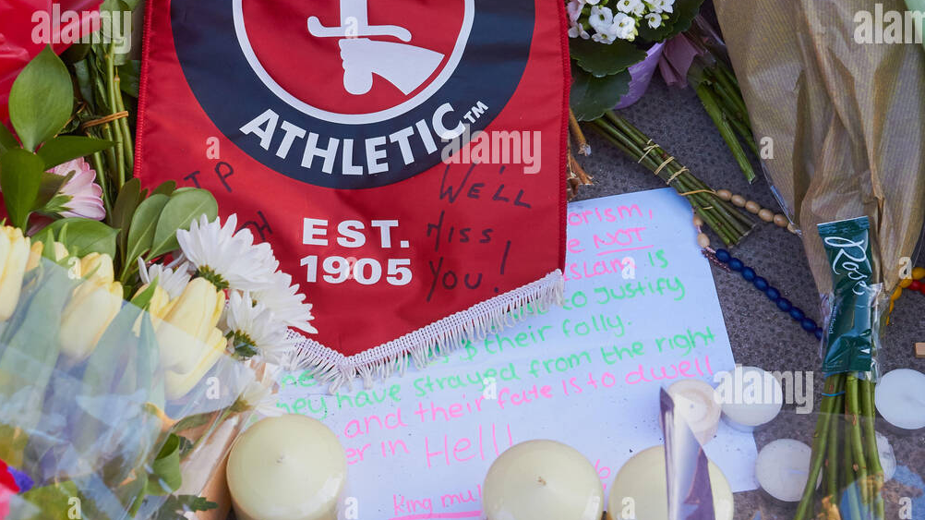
1. What depth does the camera see the surface at x=164, y=409 at? (in cm) Tell me briefly.
71.9 cm or so.
2. What's the depth of the white pillar candle at x=543, y=513 in this frame? (in cm) Tell me briefly.
Roughly 80.4 cm.
3. Give me the depth of the handwritten note card at x=542, y=377. (in cm) Tell me briefly.
Estimated at 92.6 cm.
4. Compare the depth of the surface at x=67, y=511 and the red charlton athletic pennant at x=364, y=34. Which is farther? Tell me briefly.
The more distant is the red charlton athletic pennant at x=364, y=34.
5. Which is the more faraway one, the surface at x=96, y=282 or the green plastic packet? Tell me briefly.
The green plastic packet is more distant.
6. what depth is the white fringe on pennant at x=426, y=337 at
(in cm) Tell me briefly.
It's 92.7 cm away.
7. In three-dimensional space, how far apart are the green plastic packet at x=850, y=298 and the red charlton athletic pennant at x=364, y=34? (in cm) Tell me briefly.
About 32.7 cm apart.
8. How far away does the surface at x=431, y=230 sit from the point where this was shot? (in cm) Tell me briefly.
93.6 cm, roughly.
